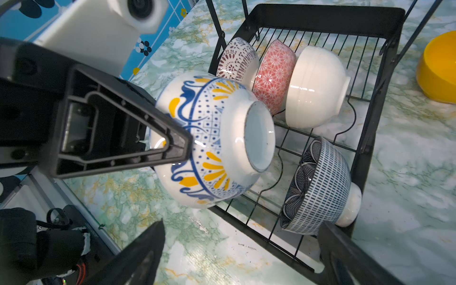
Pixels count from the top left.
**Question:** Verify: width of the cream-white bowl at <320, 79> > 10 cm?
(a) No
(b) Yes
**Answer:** (a)

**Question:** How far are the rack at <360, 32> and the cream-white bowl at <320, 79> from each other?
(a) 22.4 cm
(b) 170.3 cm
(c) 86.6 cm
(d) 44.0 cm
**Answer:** (a)

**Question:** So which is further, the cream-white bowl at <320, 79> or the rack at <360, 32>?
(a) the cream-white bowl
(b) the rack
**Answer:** (b)

